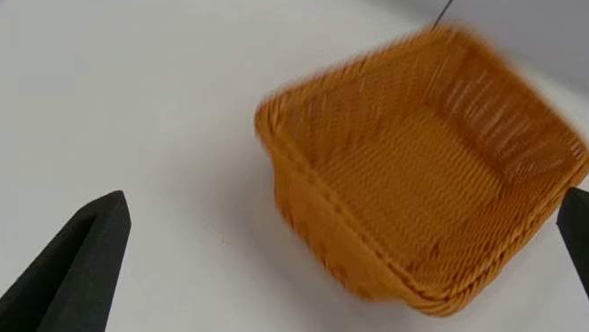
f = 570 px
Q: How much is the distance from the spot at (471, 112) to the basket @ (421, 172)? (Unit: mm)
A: 84 millimeters
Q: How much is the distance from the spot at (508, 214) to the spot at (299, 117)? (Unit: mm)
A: 184 millimeters
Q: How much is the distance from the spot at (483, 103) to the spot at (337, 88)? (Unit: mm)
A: 177 millimeters
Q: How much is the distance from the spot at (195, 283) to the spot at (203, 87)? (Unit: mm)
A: 157 millimeters
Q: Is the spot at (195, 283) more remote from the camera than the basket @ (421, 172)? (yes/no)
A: no
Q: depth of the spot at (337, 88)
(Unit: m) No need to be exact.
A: 0.41 meters
